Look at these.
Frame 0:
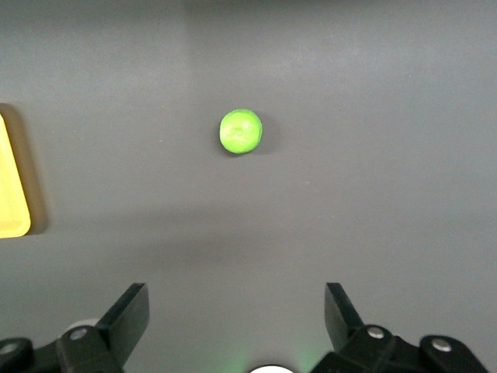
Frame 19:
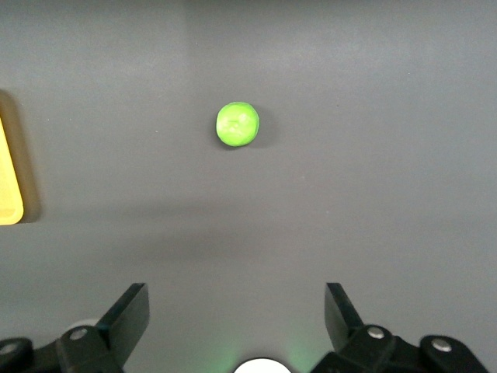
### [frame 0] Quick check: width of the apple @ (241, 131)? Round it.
7 centimeters.

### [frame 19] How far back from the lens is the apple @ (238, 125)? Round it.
48 centimeters.

